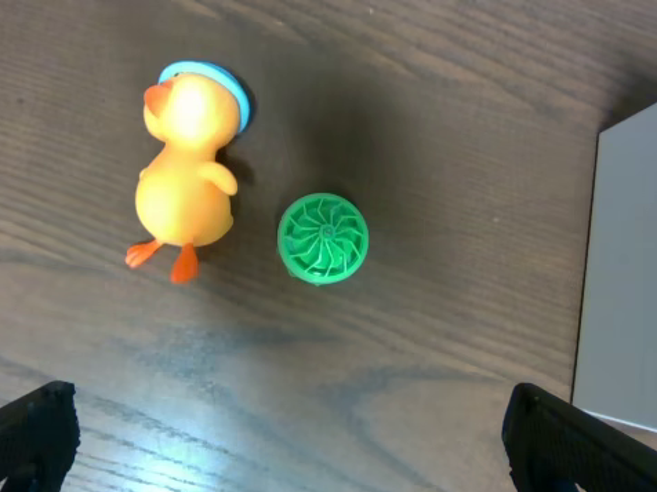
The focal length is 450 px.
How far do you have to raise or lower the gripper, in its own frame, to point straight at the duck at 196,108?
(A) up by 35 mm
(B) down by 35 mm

A

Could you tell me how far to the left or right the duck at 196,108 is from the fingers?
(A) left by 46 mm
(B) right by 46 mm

A

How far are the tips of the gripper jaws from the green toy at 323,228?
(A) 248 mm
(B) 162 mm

B

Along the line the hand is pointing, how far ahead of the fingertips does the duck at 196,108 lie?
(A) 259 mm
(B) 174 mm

B

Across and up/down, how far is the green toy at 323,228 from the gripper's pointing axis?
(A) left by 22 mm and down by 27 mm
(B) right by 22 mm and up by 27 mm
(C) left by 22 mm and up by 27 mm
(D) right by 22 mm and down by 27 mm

D

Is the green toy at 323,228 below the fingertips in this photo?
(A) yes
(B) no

B

